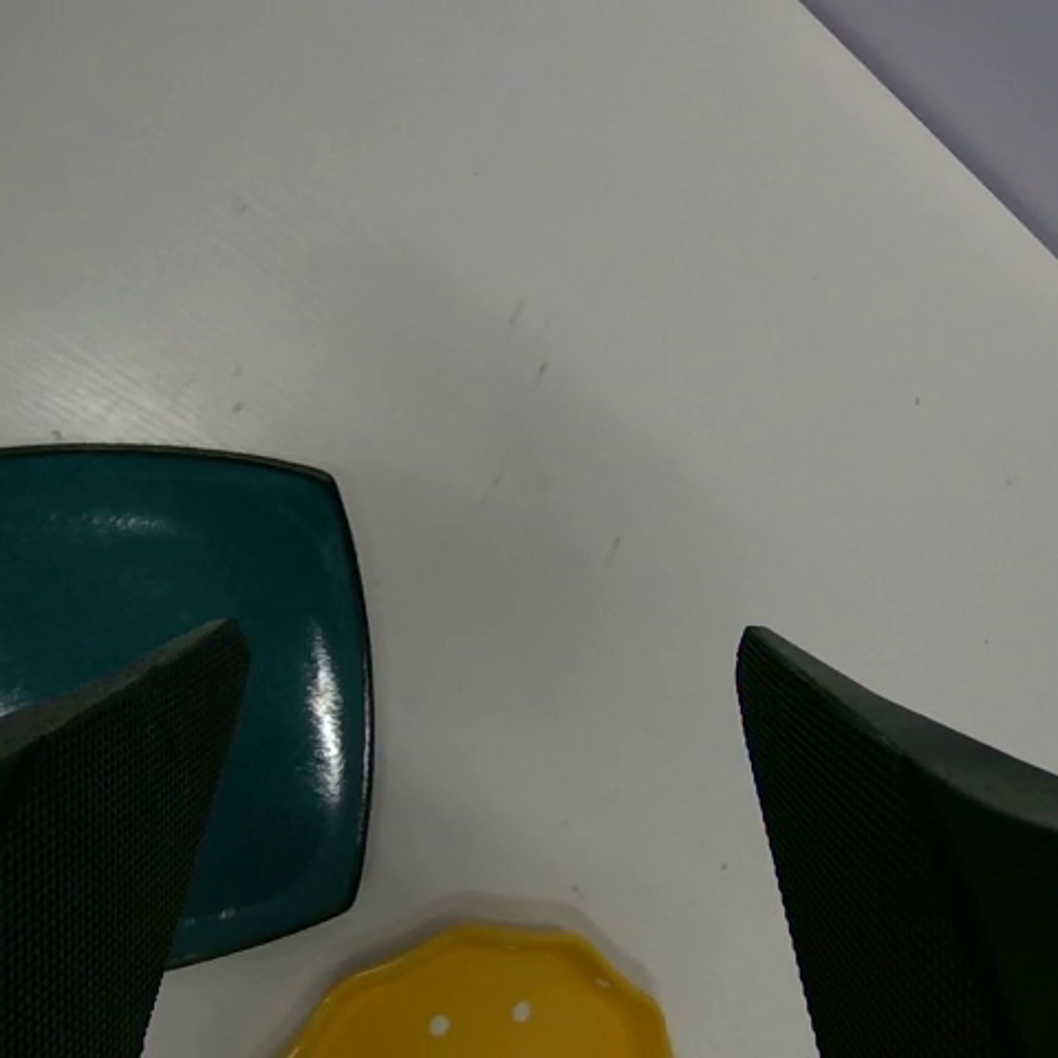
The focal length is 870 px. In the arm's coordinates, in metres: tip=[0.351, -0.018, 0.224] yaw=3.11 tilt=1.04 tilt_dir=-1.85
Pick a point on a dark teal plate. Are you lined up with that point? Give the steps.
Dark teal plate: at (62, 640)
Going straight down, the gripper lands at: (312, 631)
Offset right in the picture ~ -0.087 m
Offset up in the picture ~ -0.005 m
Picture right, in the arm's axes = (cos(yaw), sin(yaw)) = (cos(3.11), sin(3.11)) = (-1.000, 0.032)
Picture up, in the arm's axes = (-sin(yaw), cos(yaw)) = (-0.032, -1.000)
Move = offset right * picture right + offset up * picture up = -0.087 * (-1.000, 0.032) + (-0.005) * (-0.032, -1.000) = (0.087, 0.002) m
New position = tip + move = (0.351, -0.018) + (0.087, 0.002) = (0.438, -0.016) m
Distance to move = sqrt(0.087**2 + 0.002**2) = 0.087 m
Lined up (within 0.02 m)? 0.087 >= 0.02, so no
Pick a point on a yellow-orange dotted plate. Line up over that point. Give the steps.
Yellow-orange dotted plate: at (481, 1003)
Going straight down, the gripper lands at: (312, 631)
Offset right in the picture ~ 0.076 m
Offset up in the picture ~ -0.153 m
Picture right, in the arm's axes = (cos(yaw), sin(yaw)) = (cos(3.11), sin(3.11)) = (-1.000, 0.032)
Picture up, in the arm's axes = (-sin(yaw), cos(yaw)) = (-0.032, -1.000)
Move = offset right * picture right + offset up * picture up = 0.076 * (-1.000, 0.032) + (-0.153) * (-0.032, -1.000) = (-0.071, 0.155) m
New position = tip + move = (0.351, -0.018) + (-0.071, 0.155) = (0.280, 0.137) m
Distance to move = sqrt((-0.071)**2 + 0.155**2) = 0.170 m
Lined up before moving (within 0.02 m)? 0.170 >= 0.02, so no
